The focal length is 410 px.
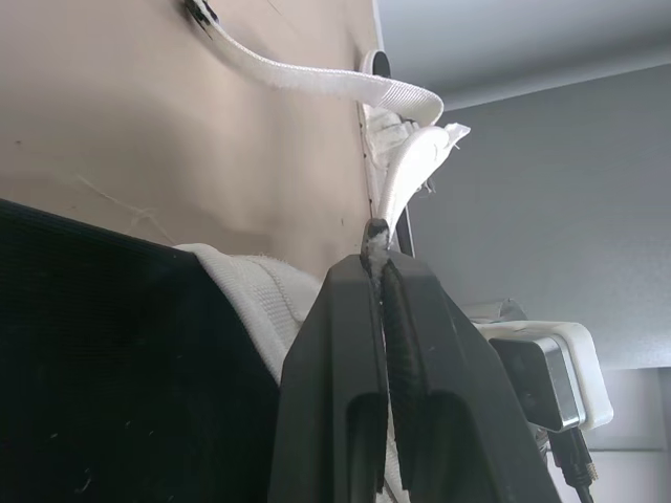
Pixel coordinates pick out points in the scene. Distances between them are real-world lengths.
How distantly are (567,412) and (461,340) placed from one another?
13.6cm

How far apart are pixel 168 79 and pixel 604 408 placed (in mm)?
219

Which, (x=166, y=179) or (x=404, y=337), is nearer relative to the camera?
(x=404, y=337)

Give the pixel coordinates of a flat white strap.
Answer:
[405, 177]

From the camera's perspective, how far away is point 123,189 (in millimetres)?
129

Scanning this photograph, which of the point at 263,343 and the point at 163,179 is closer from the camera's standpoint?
the point at 263,343

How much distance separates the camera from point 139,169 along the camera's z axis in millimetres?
137

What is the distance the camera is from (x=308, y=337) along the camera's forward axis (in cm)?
6.5

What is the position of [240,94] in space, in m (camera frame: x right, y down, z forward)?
(-0.050, -0.080, 0.212)

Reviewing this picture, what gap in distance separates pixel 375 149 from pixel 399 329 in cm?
39.5

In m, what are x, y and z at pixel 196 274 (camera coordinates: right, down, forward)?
(-0.031, 0.005, 0.091)

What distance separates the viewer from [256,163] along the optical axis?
8.53 inches

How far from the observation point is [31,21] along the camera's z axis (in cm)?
10.9

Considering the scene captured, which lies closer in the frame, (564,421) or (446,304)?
(446,304)

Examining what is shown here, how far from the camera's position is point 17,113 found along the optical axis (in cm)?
10.2

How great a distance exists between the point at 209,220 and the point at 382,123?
313 mm

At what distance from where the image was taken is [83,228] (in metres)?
0.078

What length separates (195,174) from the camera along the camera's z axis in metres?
0.166
